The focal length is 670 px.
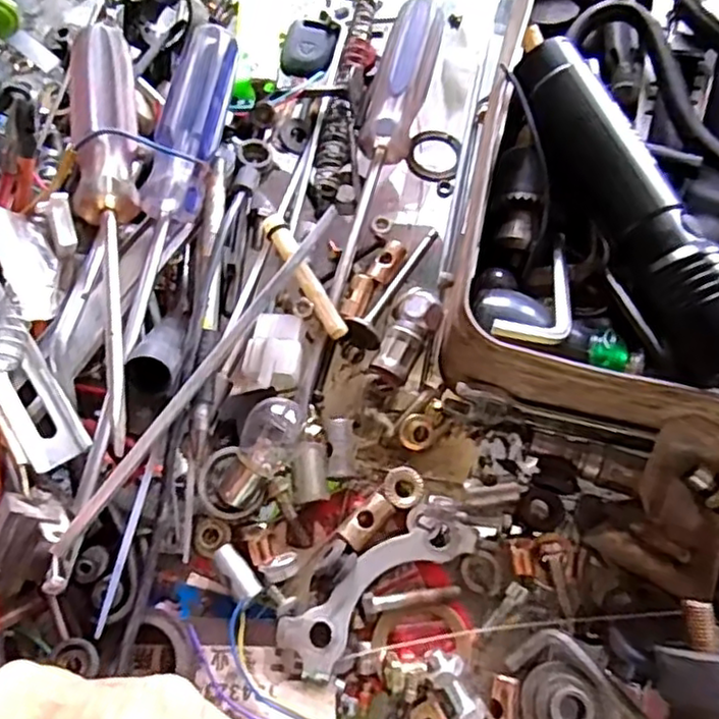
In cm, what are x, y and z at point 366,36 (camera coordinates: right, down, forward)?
(0.3, -17.0, 34.3)

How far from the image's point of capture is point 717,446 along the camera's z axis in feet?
0.835

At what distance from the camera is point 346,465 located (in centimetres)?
26.9

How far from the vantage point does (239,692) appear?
24.4cm

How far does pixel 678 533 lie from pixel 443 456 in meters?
0.088

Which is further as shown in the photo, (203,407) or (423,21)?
(423,21)

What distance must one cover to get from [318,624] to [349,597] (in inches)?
0.58

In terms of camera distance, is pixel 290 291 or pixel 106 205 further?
pixel 290 291

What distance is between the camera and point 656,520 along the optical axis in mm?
256

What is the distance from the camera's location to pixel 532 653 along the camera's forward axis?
0.250 meters

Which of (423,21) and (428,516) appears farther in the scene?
(423,21)

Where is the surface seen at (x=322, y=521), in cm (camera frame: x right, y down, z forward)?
(-1.5, 6.3, 26.9)

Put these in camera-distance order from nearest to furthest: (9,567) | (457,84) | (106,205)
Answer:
(9,567) → (106,205) → (457,84)

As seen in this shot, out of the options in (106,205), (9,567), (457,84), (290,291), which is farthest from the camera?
(457,84)

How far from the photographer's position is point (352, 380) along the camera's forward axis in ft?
0.961

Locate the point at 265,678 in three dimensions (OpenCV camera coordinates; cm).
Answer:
(-3.4, 11.2, 24.5)

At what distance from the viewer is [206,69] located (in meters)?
0.287

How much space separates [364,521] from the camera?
264 mm

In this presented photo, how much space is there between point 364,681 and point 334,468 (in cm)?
7.5

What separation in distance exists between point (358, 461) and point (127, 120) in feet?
0.564

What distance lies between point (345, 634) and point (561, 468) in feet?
0.336

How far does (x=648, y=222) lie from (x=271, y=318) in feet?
0.491

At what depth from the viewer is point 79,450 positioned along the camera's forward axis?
24.7 cm
